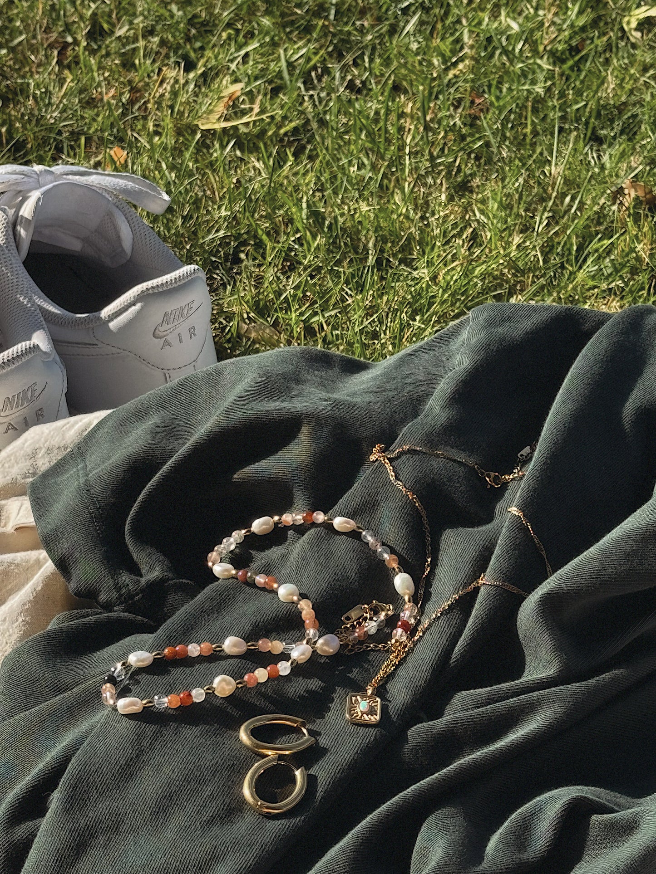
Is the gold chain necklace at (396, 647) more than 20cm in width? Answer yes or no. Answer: No.
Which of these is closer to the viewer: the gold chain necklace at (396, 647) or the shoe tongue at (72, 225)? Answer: The gold chain necklace is closest.
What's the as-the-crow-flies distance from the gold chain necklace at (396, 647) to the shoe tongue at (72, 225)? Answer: Close to 0.400m.
